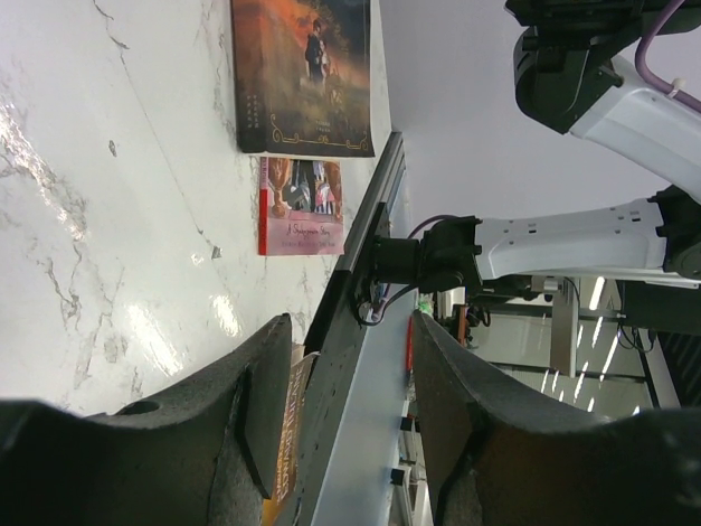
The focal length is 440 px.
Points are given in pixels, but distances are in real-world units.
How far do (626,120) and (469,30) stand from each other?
1.257 feet

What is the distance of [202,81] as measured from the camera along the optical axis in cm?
24.2

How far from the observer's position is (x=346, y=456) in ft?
1.75

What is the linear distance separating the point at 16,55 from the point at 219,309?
0.522ft

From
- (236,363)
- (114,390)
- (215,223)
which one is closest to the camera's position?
(236,363)

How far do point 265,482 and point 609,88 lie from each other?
378 millimetres

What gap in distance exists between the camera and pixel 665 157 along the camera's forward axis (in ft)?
1.24

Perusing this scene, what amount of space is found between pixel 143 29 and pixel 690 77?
2.479 feet

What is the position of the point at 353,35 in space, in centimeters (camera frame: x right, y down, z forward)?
(0.3, -18.6, 35.6)

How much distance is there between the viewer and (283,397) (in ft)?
0.42

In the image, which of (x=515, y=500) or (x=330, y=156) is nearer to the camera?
(x=515, y=500)

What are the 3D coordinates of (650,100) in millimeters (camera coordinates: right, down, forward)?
(241, -131, 347)

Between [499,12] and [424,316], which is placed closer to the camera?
[424,316]

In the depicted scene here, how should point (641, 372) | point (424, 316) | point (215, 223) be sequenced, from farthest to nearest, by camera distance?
point (641, 372), point (215, 223), point (424, 316)

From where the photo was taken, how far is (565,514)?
0.05m

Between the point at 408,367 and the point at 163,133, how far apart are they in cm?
87.7

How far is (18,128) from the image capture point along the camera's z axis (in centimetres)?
14.8

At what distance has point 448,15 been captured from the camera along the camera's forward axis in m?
0.65

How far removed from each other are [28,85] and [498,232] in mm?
471

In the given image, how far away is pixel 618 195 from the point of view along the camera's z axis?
2.560 feet

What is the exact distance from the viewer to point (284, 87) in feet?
0.93

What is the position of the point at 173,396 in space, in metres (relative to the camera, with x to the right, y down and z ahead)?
(-0.032, 0.024, 0.078)

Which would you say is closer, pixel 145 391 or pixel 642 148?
pixel 145 391
